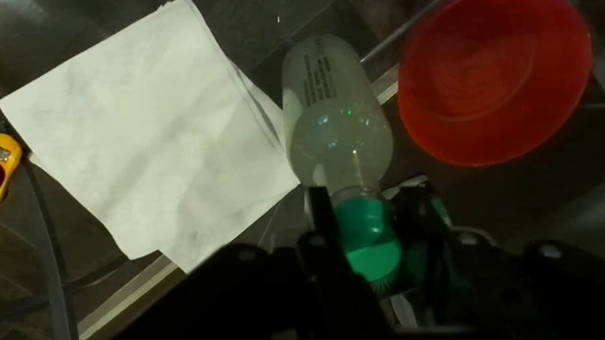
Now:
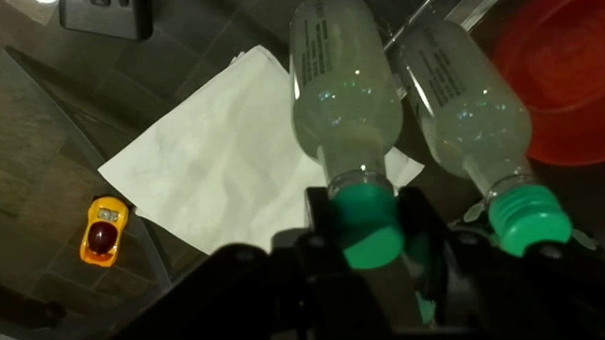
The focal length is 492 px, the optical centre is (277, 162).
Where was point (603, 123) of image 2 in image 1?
[490, 134]
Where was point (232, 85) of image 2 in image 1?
[154, 33]
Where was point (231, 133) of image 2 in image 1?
[145, 85]
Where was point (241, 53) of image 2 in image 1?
[167, 2]
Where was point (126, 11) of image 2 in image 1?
out of view
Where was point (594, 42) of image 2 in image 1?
[489, 58]
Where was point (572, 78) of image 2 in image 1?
[468, 90]
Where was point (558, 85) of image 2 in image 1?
[456, 95]
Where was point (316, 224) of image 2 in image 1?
on the gripper
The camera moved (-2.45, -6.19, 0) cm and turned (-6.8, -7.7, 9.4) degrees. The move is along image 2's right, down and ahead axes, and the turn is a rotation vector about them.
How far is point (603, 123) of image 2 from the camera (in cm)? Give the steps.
Match in image 1: (490, 134)
Lens distortion: small
Without the rotation = (490, 134) rotated by (6.8, 7.7, -9.4) degrees = (565, 27)
Parallax in y = 27 - 123 = -96 px
Pixels from centre = 27 - 162 = -135 px
Depth = (focal length × move down - pixels from centre × move ahead) / parallax = (492 × (-6.19) - (-135) × 0) / (-96) = (-3045.48 - 0) / (-96) = -3045.48 / (-96) = 31.7 cm
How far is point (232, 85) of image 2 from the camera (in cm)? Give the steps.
Match in image 1: (154, 33)
Lens distortion: small
Without the rotation = (154, 33) rotated by (6.8, 7.7, -9.4) degrees = (195, -10)
Parallax in y = -10 - 85 = -95 px
Pixels from centre = -10 - 162 = -172 px
Depth = (focal length × move down - pixels from centre × move ahead) / parallax = (492 × (-6.19) - (-172) × 0) / (-95) = (-3045.48 - 0) / (-95) = -3045.48 / (-95) = 32.1 cm
